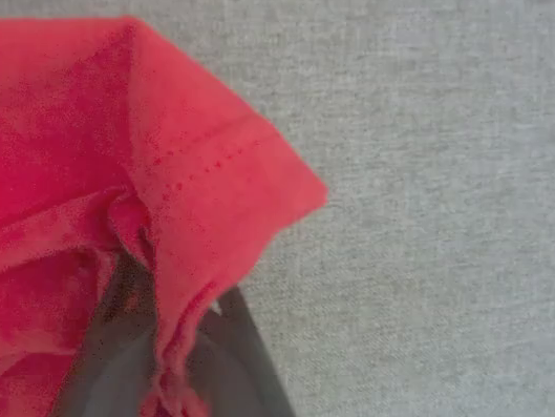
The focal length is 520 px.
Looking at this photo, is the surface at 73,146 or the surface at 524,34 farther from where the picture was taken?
the surface at 524,34

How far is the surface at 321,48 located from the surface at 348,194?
4 centimetres

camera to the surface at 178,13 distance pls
11 centimetres

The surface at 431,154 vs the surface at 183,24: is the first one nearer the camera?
no

